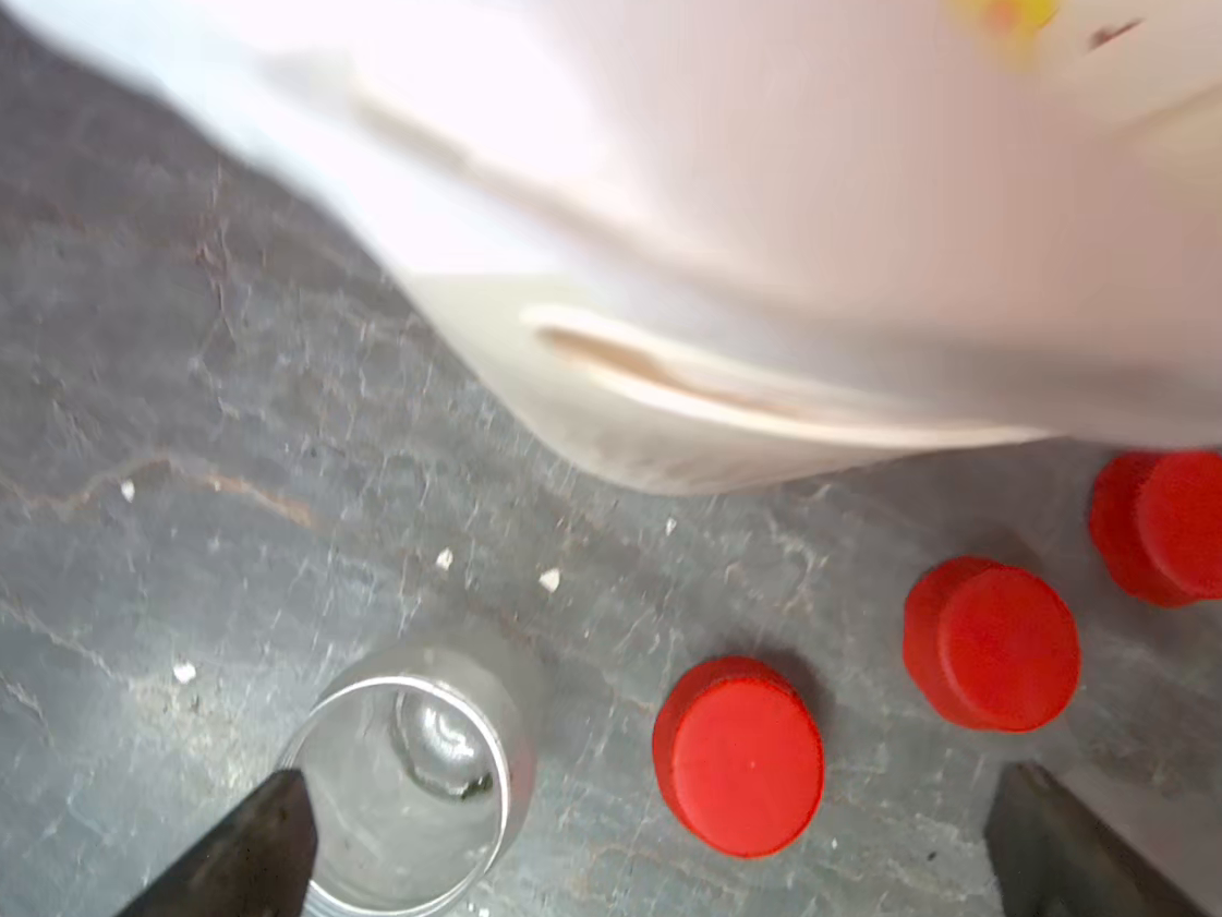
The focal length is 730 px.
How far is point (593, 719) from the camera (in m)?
0.33
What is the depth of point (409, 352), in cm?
35.2
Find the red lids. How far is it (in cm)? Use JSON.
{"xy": [738, 756], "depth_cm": 29.8}
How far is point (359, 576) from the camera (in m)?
0.33
